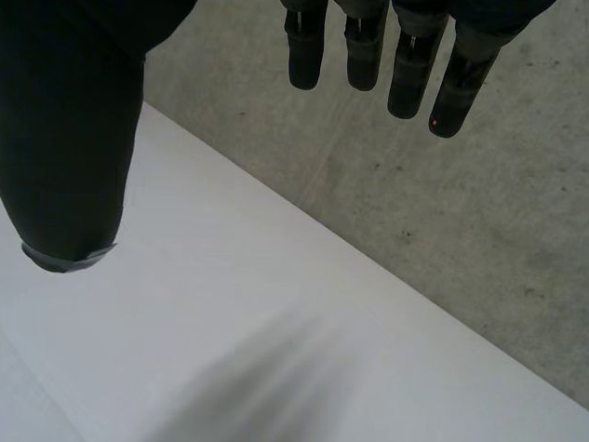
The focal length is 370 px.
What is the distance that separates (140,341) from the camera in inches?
11.59

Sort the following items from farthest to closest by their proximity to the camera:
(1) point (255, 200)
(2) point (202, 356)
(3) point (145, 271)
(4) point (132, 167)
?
(1) point (255, 200) → (4) point (132, 167) → (3) point (145, 271) → (2) point (202, 356)

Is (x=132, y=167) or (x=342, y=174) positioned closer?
(x=132, y=167)

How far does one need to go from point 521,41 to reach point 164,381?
0.632m

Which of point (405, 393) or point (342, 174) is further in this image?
point (342, 174)

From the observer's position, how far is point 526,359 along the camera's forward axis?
0.592 m

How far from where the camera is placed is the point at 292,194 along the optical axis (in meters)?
0.751

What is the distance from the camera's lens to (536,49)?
526 mm

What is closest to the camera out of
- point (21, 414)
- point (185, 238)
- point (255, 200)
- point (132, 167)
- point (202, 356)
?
point (21, 414)

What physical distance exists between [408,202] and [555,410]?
1.194ft

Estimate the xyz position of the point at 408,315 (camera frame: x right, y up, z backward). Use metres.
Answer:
(0.170, -0.142, -0.550)

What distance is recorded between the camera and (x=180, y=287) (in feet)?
1.212

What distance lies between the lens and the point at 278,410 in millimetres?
298

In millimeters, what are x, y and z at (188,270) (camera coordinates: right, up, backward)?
(-116, -54, -401)

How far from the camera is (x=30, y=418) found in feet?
0.706

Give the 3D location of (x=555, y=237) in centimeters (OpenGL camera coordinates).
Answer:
(39.1, -2.5, -55.0)

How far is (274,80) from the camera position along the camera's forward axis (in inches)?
28.83

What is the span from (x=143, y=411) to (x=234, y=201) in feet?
1.329

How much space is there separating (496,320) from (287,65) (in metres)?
0.594

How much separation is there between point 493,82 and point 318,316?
1.454 ft

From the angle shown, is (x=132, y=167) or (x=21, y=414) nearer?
(x=21, y=414)

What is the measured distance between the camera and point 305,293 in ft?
1.539

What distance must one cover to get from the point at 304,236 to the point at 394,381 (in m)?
0.288
